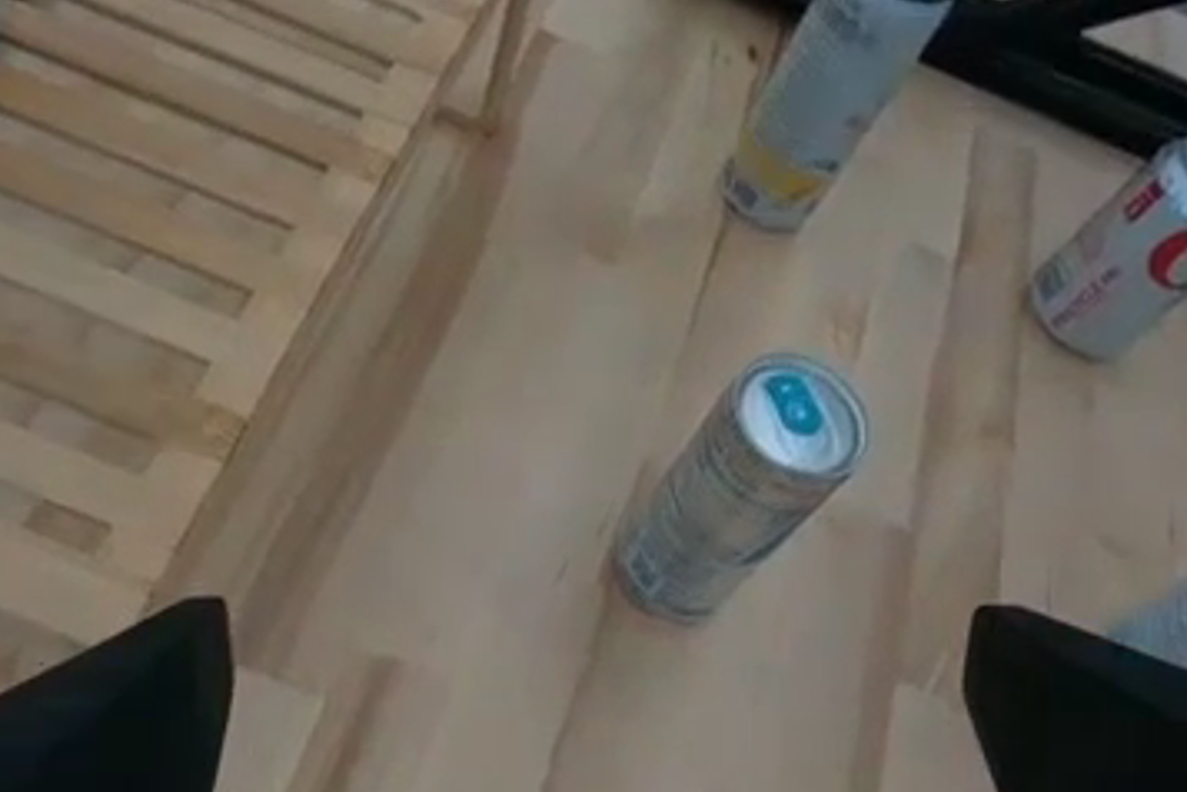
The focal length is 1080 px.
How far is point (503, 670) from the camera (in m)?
0.448
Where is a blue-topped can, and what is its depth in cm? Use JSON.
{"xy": [739, 490], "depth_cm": 38.1}
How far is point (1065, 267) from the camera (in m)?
0.591
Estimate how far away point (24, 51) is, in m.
0.333
